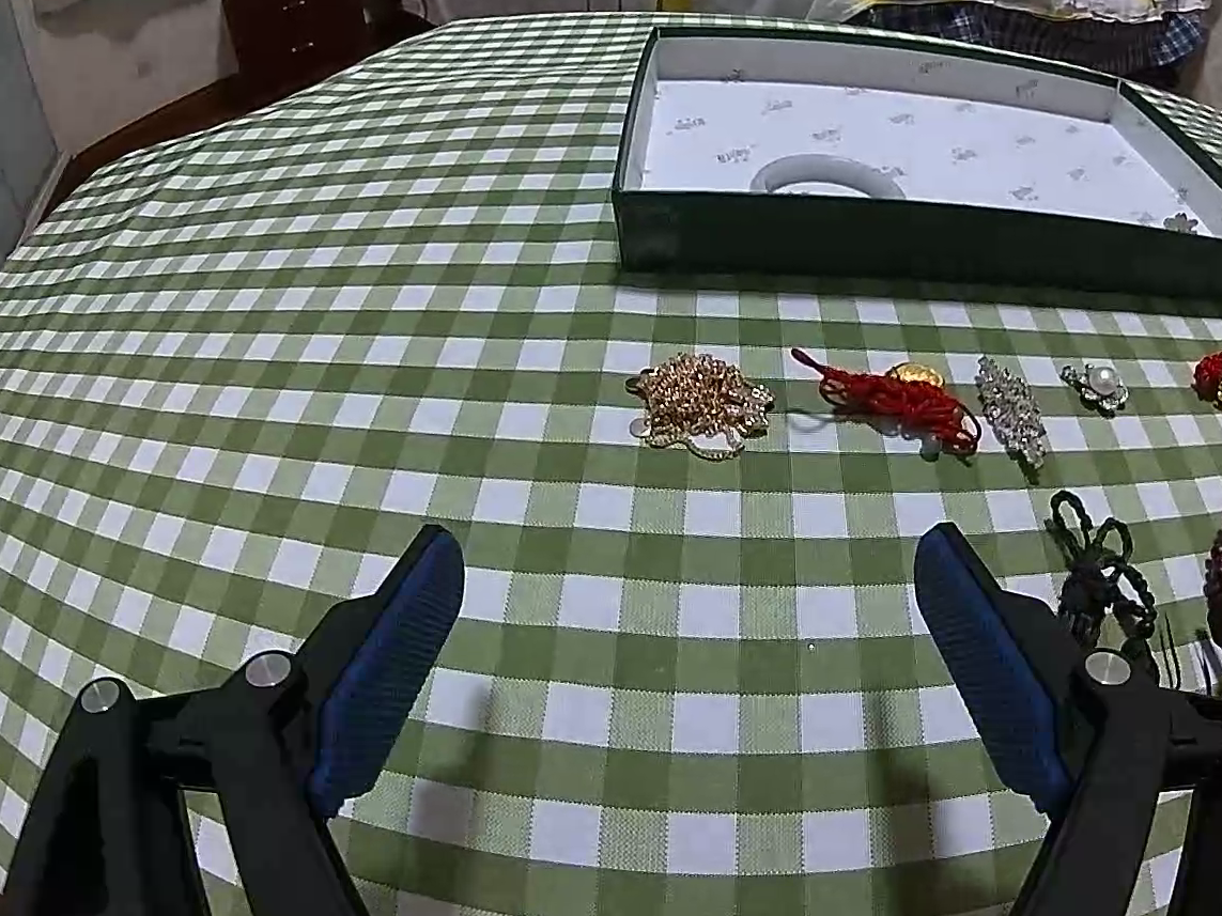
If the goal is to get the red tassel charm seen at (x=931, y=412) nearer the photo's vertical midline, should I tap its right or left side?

right

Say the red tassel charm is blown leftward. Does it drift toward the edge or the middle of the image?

the middle

